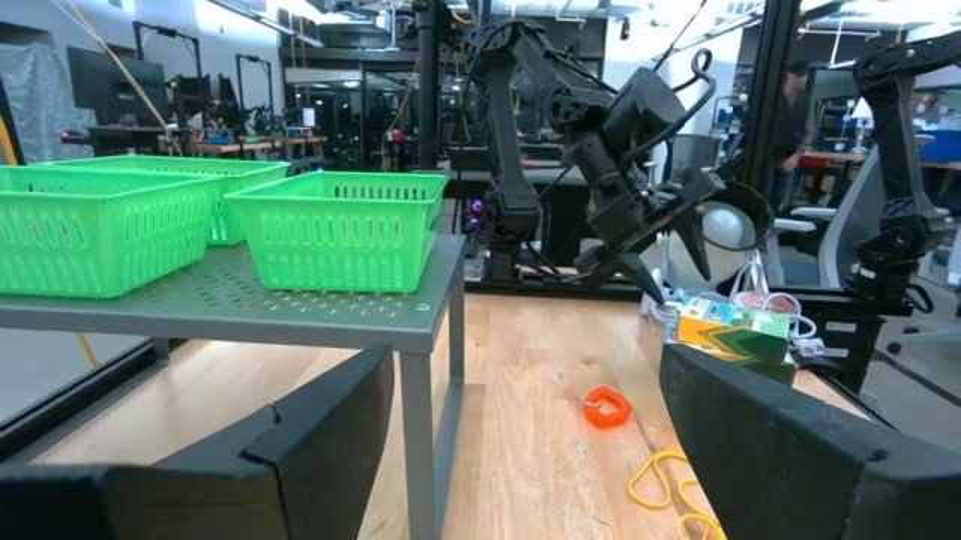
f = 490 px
**Question:** How far must the fingertips go to be at the green bin at (338, 225) (m)? Return JSON.
**Answer:** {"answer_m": 0.195}

